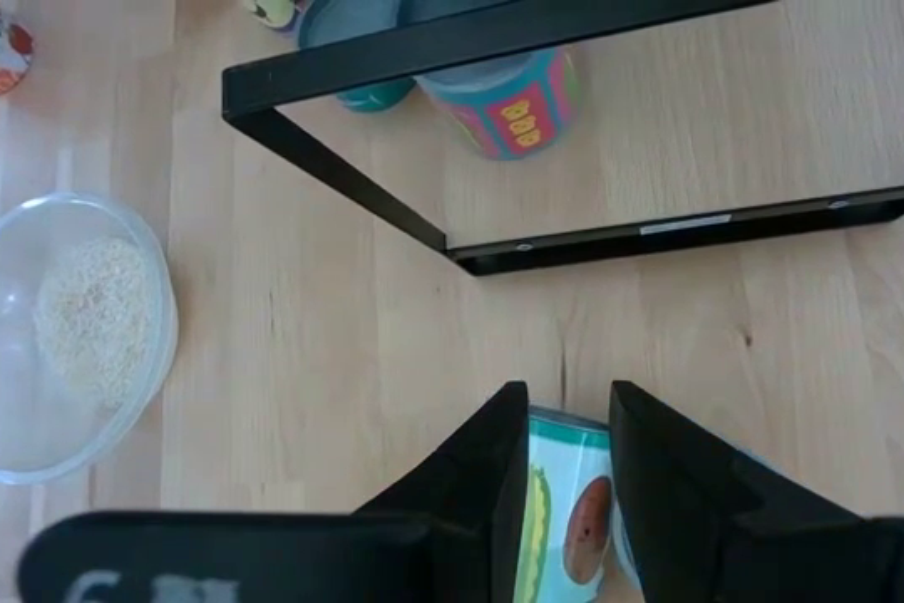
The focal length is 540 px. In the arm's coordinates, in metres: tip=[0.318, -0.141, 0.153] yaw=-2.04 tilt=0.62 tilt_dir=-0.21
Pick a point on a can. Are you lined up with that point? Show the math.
Can: at (568, 488)
Where the gripper would land if lowered vertically: (598, 427)
Gap right in the picture ≈ -0.009 m
Gap up in the picture ≈ -0.024 m
Picture right, in the arm's axes = (cos(yaw), sin(yaw)) = (cos(-2.04), sin(-2.04)) = (-0.452, -0.892)
Picture up, in the arm's axes = (-sin(yaw), cos(yaw)) = (0.892, -0.452)
Move = gap right × picture right + gap up × picture up = -0.009 × (-0.452, -0.892) + (-0.024) × (0.892, -0.452) = (-0.017, 0.019) m
New position = tip + move = (0.318, -0.141) + (-0.017, 0.019) = (0.301, -0.122) m
Distance to move = √((-0.017)² + 0.019²) = 0.025 m
Lined up (within 0.02 m)? 0.025 ≥ 0.02, so no
